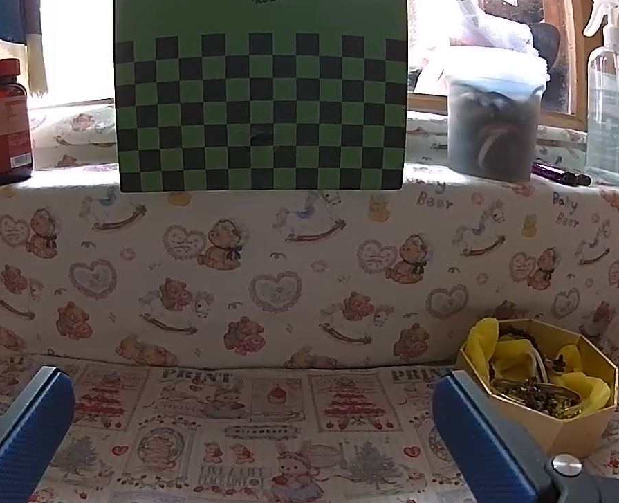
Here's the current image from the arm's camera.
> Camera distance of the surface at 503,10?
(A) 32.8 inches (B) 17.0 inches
A
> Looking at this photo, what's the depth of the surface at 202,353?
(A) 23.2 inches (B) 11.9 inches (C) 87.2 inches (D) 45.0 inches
B
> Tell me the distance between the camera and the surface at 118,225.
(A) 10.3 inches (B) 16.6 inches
A
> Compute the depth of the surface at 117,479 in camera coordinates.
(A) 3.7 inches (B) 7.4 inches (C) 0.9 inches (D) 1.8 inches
B
